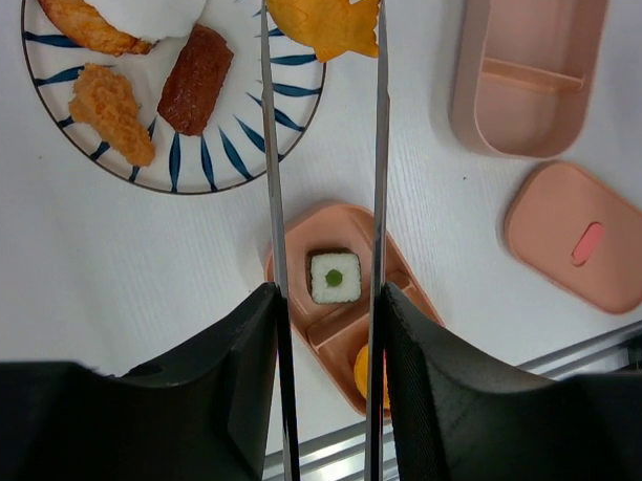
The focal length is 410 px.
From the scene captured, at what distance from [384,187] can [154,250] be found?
0.634 feet

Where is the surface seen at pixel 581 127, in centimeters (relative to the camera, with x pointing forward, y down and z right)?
(32.6, -9.2, 21.1)

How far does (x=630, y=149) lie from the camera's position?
38.7 cm

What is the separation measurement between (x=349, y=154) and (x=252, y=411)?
28.1 centimetres

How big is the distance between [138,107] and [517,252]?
0.343m

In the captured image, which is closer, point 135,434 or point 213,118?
point 135,434

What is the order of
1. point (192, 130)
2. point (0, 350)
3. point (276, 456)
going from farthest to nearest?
point (276, 456) → point (0, 350) → point (192, 130)

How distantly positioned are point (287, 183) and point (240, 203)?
0.135 feet

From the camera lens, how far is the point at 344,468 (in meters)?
0.397

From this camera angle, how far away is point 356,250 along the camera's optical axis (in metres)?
0.350

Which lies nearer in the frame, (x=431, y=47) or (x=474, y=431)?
(x=474, y=431)

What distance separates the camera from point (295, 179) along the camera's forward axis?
0.334 metres

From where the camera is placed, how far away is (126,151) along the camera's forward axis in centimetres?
28.4

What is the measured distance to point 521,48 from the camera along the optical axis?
343 mm

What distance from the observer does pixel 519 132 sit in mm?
358

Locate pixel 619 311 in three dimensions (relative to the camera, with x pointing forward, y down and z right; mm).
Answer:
(414, 73, 307)

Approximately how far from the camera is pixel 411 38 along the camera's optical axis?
0.329m

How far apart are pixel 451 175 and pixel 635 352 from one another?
0.967ft

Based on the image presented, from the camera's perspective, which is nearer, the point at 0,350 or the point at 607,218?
the point at 0,350

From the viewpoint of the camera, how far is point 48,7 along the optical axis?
0.258m

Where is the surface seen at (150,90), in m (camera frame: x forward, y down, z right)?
(0.295, -0.109, -0.123)

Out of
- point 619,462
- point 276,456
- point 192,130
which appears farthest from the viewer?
point 276,456

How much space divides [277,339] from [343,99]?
0.857 feet
